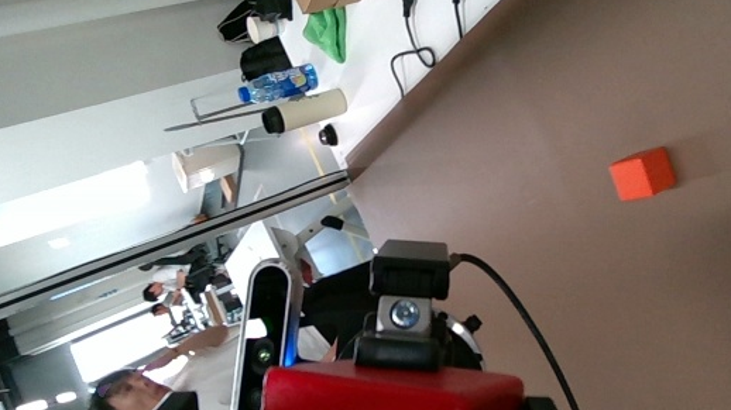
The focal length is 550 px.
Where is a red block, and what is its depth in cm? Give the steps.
Pixel: (641, 175)
Edges: (616, 184), (671, 166)
Size in pixels = sqrt((671 - 616)^2 + (184 - 166)^2) = 58 px
Real size ≈ 6.8 cm
Depth = focal length * real size / size in pixels = 550 * 6.8 / 58 = 64.5 cm
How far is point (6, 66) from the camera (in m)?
2.30
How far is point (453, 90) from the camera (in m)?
1.00
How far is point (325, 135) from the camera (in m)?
1.52
